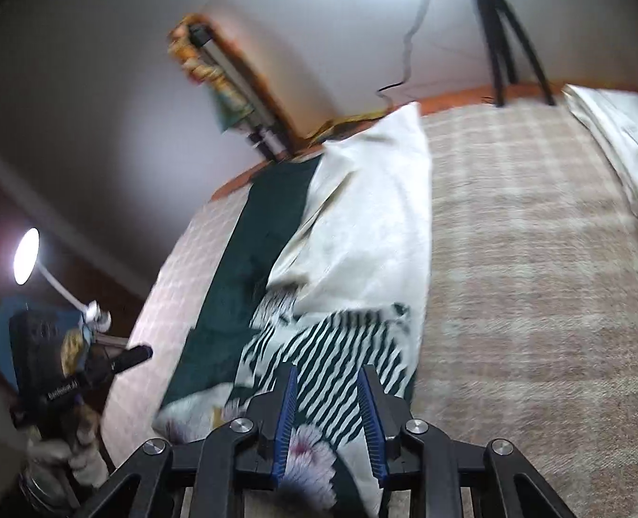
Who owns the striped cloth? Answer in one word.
Unknown
What's the range from the camera to the point at 187,86? I need it in centimetres.
Approximately 47.2 cm
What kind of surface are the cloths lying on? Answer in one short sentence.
They are lying on a surface covered with beige plaid fabric.
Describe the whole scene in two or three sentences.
A robot gripper with two dark fingers with blue edges reaches over a surface covered in beige plaid fabric. Dark green, white, striped and floral cloth is spread out on it, with another white cloth off to the right. A lit lamp and some dark equipment are on the left, and the legs of a black stand are at the back.
Compared with the point at 176,352, is the point at 108,232 closer to the camera? Write 1 for yes and 0 for no.
0
How far does the camera sit from the point @ 374,230? I need it in centimetres.
Approximately 24.2 cm
